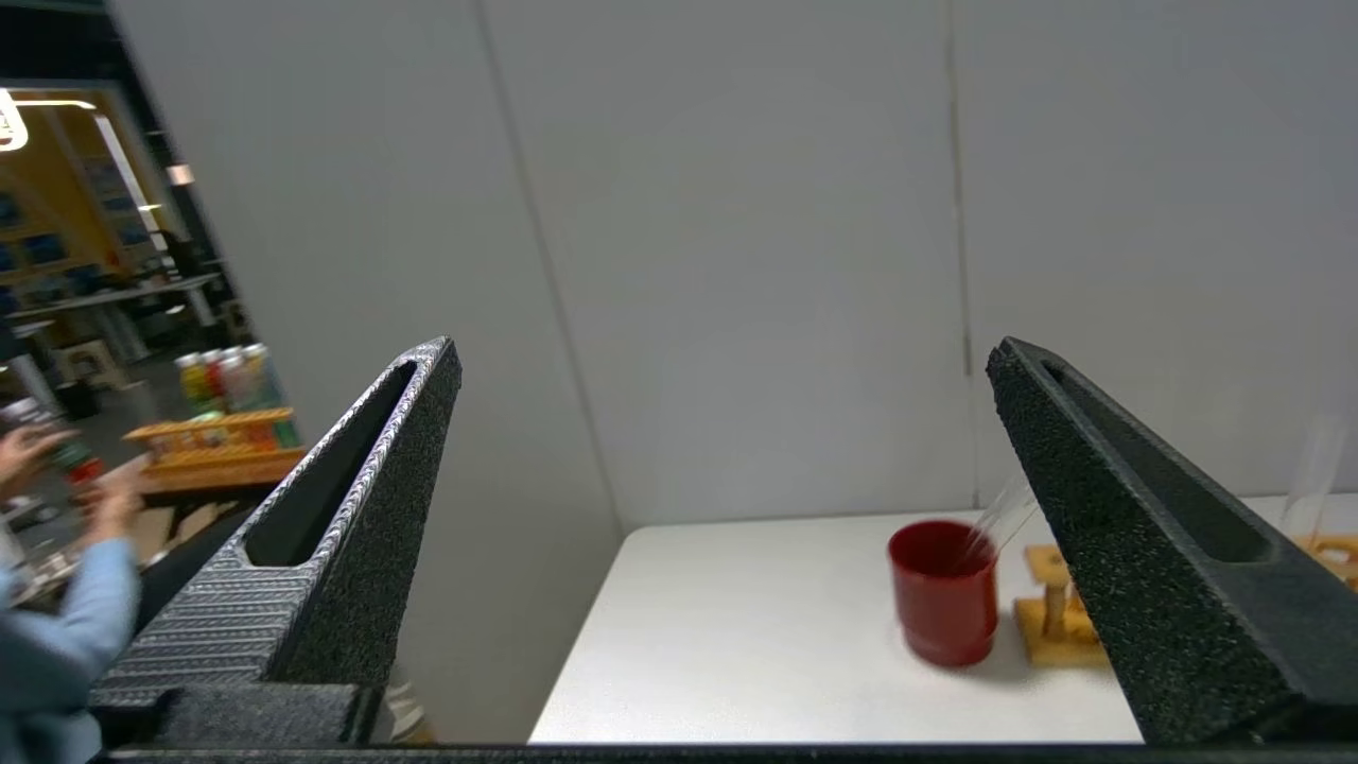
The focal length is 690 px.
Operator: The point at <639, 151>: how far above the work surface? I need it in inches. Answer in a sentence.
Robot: Measured up from the work surface, the point at <639, 151> is at 16.2 inches.
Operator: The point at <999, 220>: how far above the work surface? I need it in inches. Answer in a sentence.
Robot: Measured up from the work surface, the point at <999, 220> is at 11.1 inches.
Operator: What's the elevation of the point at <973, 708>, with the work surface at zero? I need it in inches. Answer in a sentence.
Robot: Relative to the work surface, the height of the point at <973, 708> is 0.0 inches.
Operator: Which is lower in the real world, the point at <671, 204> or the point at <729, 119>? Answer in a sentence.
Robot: The one that's lower is the point at <671, 204>.
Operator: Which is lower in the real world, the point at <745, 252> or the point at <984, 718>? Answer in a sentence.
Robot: Of the point at <745, 252> and the point at <984, 718>, the point at <984, 718> is lower.
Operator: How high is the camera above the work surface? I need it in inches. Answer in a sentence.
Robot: The lens's height over the work surface is 17.2 inches.
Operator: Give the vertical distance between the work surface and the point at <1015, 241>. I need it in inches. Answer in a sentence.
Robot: Measured up from the work surface, the point at <1015, 241> is at 10.3 inches.
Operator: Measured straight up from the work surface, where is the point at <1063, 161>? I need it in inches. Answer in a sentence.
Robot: Relative to the work surface, the height of the point at <1063, 161> is 12.7 inches.
